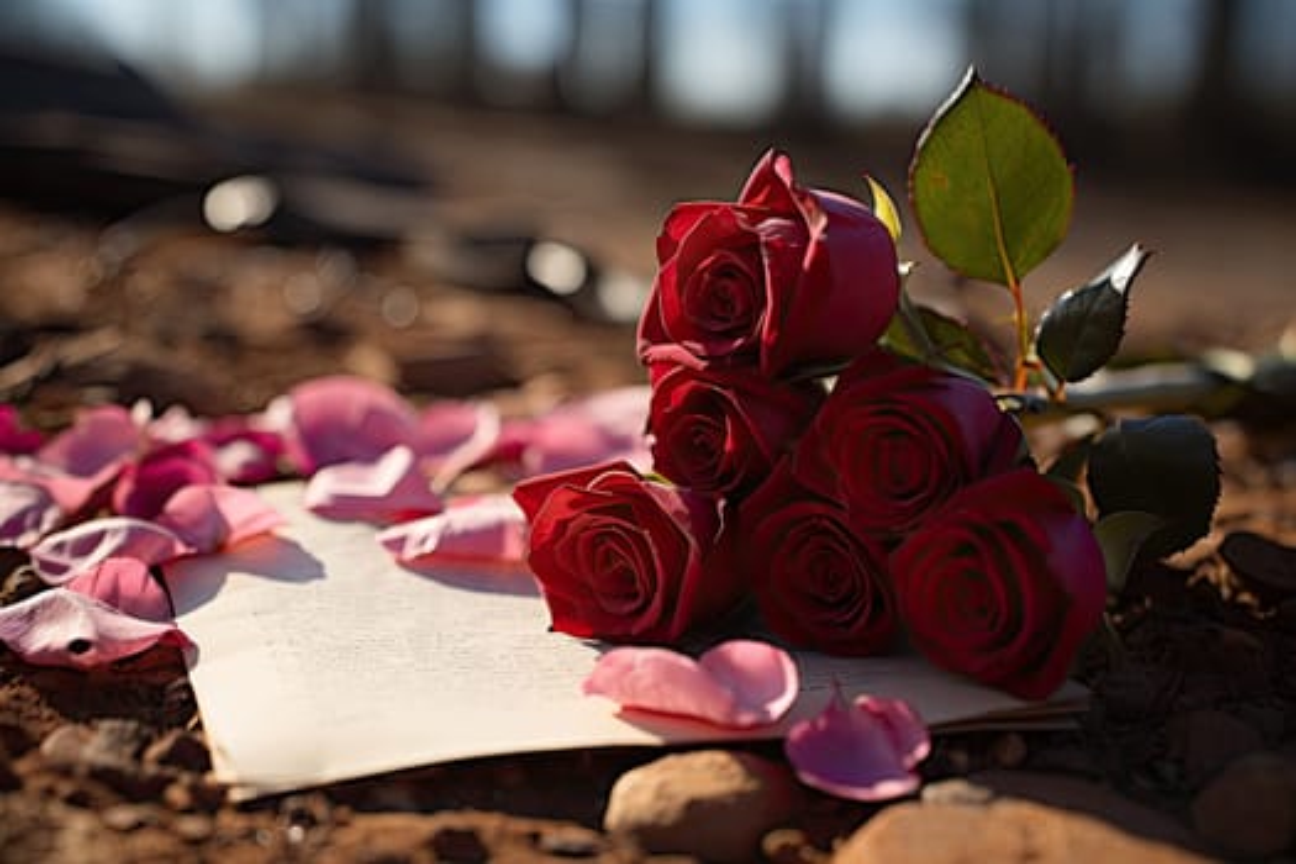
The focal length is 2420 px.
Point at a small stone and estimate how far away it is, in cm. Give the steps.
Position in the image: (956, 793)
Endpoints: (924, 791), (993, 793)
Size in the image = √((993 - 924)² + (793 - 791)²) = 69 px
True size ≈ 1.5 cm
Distance from the camera = focal length · true size / size in the image = 2420 · 1.5 / 69 = 52.6 cm
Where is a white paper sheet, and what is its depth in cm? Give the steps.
Position in the image: (433, 662)
Endpoints: (181, 625), (1070, 707)
Size in the image = √((1070 - 181)² + (707 - 625)²) = 893 px
True size ≈ 21.8 cm
Distance from the camera = focal length · true size / size in the image = 2420 · 21.8 / 893 = 59.1 cm
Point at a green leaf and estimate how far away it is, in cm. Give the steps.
Position in the image: (991, 183)
Endpoints: (968, 70), (1008, 285)
Size in the image = √((1008 - 968)² + (285 - 70)²) = 219 px
True size ≈ 5.6 cm
Distance from the camera = focal length · true size / size in the image = 2420 · 5.6 / 219 = 61.9 cm
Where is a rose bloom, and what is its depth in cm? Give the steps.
Position in the image: (771, 277)
Endpoints: (648, 302), (894, 255)
Size in the image = √((894 - 648)² + (302 - 255)²) = 250 px
True size ≈ 6.1 cm
Distance from the camera = focal length · true size / size in the image = 2420 · 6.1 / 250 = 59.0 cm
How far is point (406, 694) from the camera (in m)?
0.574
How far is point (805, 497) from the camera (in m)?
0.596
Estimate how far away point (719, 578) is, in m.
0.601
